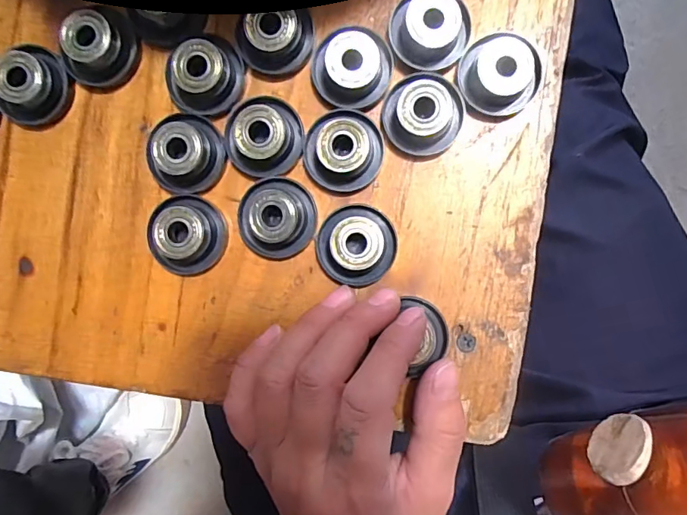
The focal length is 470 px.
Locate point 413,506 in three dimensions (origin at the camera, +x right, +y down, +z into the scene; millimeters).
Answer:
(27, 97, 182)

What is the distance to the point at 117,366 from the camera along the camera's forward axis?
20.3cm

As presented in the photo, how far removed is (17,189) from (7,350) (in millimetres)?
71

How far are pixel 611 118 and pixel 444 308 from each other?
34.0 centimetres

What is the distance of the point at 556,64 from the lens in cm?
19.2

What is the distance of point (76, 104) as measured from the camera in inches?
8.00

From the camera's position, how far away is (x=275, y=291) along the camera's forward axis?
7.90 inches

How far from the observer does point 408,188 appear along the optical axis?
198mm

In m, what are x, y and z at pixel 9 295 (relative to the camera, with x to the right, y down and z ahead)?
(-0.147, 0.017, 0.207)

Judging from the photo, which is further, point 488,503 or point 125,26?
point 488,503

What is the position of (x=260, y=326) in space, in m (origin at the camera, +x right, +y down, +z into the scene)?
(-0.036, 0.030, 0.201)

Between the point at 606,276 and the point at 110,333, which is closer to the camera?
the point at 110,333

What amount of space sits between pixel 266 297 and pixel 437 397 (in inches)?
3.20

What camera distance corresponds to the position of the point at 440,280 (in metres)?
0.196

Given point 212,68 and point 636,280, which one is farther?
point 636,280

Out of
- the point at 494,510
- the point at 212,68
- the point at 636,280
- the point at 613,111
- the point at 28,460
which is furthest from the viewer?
the point at 28,460

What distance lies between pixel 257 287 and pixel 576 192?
0.303 meters

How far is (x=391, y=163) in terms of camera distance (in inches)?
7.77

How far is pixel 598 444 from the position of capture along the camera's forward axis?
0.198 m

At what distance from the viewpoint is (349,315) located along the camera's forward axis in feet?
0.586

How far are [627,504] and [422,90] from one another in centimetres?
18.2

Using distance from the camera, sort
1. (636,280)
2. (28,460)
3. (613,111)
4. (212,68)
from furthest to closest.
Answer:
(28,460) > (613,111) > (636,280) > (212,68)
